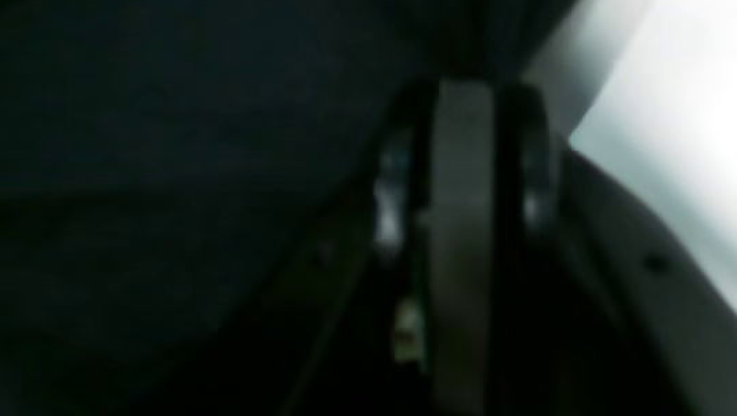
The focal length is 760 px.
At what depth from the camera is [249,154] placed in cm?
14.2

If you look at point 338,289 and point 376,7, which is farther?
point 376,7

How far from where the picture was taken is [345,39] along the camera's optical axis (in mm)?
135

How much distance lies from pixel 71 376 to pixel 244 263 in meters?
0.039

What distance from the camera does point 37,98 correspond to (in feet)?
0.496

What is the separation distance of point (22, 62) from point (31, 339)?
0.168 ft

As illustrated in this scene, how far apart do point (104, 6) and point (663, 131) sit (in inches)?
4.17

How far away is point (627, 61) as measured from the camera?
0.135 m

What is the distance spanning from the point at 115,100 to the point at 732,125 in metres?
0.114

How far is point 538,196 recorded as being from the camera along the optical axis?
3.51 inches

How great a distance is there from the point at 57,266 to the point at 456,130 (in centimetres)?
8.9

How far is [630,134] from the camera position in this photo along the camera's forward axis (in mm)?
136

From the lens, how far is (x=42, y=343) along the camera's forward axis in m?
0.150

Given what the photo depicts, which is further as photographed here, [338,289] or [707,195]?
[707,195]

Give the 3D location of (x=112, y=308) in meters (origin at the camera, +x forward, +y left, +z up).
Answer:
(0.149, 0.046, -0.019)

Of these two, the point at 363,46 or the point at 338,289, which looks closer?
the point at 338,289

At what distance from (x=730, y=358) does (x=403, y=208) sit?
42mm

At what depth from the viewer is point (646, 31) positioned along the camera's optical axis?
134mm

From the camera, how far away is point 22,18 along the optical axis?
152 mm

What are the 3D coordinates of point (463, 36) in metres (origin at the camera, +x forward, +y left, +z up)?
(0.124, -0.016, 0.028)

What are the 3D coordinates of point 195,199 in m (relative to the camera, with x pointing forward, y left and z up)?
(0.145, 0.031, 0.002)
